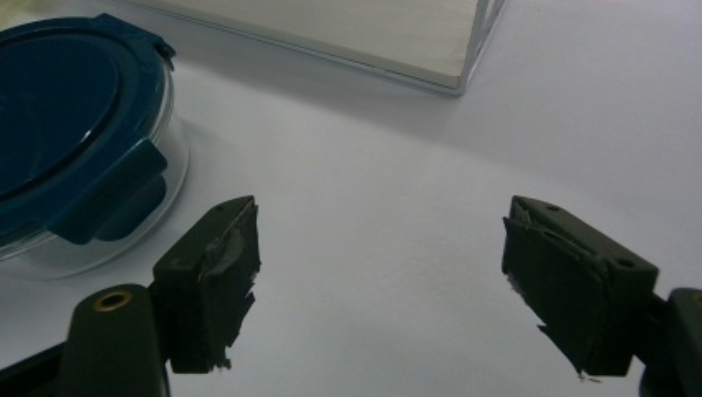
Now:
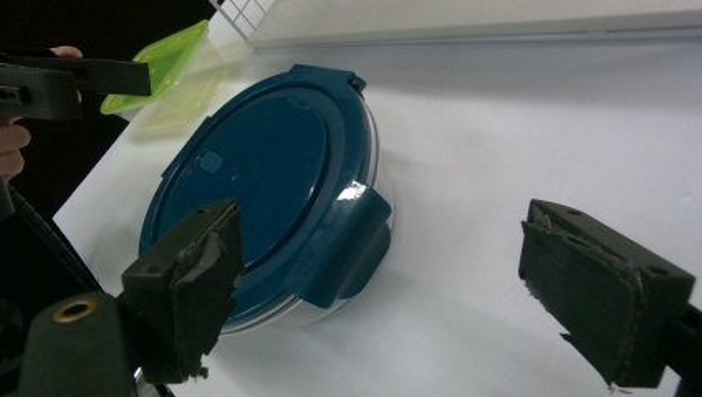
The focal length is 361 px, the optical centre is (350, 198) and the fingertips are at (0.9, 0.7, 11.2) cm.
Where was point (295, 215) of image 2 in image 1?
[64, 154]
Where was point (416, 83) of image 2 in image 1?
[231, 69]
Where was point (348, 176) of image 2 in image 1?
[129, 126]
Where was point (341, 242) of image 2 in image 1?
[106, 183]
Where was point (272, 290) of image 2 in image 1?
[18, 220]
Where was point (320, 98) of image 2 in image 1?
[121, 52]
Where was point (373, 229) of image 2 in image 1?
[146, 178]
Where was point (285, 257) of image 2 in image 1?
[41, 192]
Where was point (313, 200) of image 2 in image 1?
[88, 144]
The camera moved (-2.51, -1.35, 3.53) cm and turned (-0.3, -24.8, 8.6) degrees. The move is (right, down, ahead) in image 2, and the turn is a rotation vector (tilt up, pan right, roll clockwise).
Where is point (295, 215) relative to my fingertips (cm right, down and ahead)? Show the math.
Match in image 1: (64, 154)
Lens distortion: small, but there's too little parallax to triangulate reliably
Depth by eye ≈ 14.8 cm
Right of the camera = (x - centre x) · depth / focal length = (295 - 350) · 14.8 / 361 = -2.3 cm
Down from the camera = (y - centre y) · depth / focal length = (215 - 198) · 14.8 / 361 = 0.7 cm
From the fingertips = (right, down, depth) - fingertips = (-2.3, 0.7, 14.8) - (0.9, 0.7, 11.2) = (-3.2, 0.0, 3.6) cm
If I closed now, would that point be between the fingertips? no
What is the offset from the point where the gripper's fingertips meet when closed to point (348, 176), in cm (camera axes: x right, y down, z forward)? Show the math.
Match in image 1: (129, 126)
Lens distortion: small
Corrected for the turn = (129, 126) rotated by (0.3, 24.8, -8.6) degrees = (300, 153)
Shift in x = 300 - 348 = -48 px
Pixels from centre = 300 - 350 = -50 px
Depth = (focal length · move right - pixels from centre · move ahead) / shift = (361 · (-2.51) - (-50) · 3.53) / (-48) = (-906.11 - (-176.5)) / (-48) = -729.61 / (-48) = 15.2 cm
Right of the camera = (x - centre x) · depth / focal length = (348 - 350) · 15.2 / 361 = -0.1 cm
Down from the camera = (y - centre y) · depth / focal length = (176 - 198) · 15.2 / 361 = -0.9 cm
From the fingertips = (right, down, depth) - fingertips = (-0.1, -0.9, 15.2) - (0.9, 0.7, 11.2) = (-1.0, -1.6, 4.0) cm
If I closed now, would that point be between the fingertips? no
